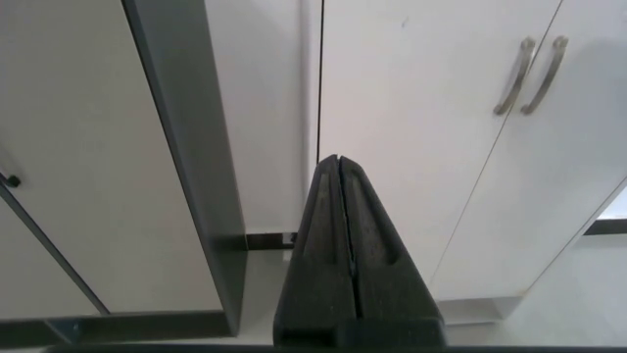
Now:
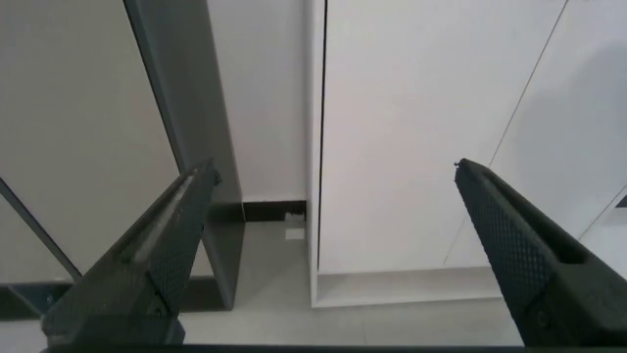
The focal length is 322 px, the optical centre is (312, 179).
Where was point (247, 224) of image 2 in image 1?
[249, 252]
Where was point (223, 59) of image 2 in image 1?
[230, 117]
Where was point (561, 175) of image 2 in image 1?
[520, 232]
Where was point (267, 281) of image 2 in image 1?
[268, 308]
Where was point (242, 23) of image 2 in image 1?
[247, 88]
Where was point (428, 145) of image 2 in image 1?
[405, 214]
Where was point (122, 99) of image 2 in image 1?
[153, 185]
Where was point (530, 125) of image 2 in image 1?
[490, 199]
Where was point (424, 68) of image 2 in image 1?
[400, 163]
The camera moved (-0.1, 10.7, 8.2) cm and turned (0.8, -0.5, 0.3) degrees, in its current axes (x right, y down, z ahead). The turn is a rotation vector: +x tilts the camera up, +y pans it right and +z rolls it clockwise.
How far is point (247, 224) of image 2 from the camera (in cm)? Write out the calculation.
In image 1: (249, 252)
Lens distortion: small
Without the rotation = (249, 252) rotated by (-0.8, 0.5, -0.3) degrees = (252, 257)
Shift in y = 257 - 224 = 33 px
Pixels from centre = 257 - 179 = 78 px
Depth = (focal length * move down - pixels from centre * move ahead) / shift = (322 * 10.7 - 78 * 8.2) / 33 = (3445.4 - 639.6) / 33 = 2805.8 / 33 = 85.0 cm
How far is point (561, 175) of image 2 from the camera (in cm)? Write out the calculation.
In image 1: (520, 232)
Lens distortion: small
Without the rotation = (520, 232) rotated by (-0.8, 0.5, -0.3) degrees = (525, 236)
Shift in y = 236 - 175 = 61 px
Pixels from centre = 236 - 179 = 57 px
Depth = (focal length * move down - pixels from centre * move ahead) / shift = (322 * 10.7 - 57 * 8.2) / 61 = (3445.4 - 467.4) / 61 = 2978 / 61 = 48.8 cm
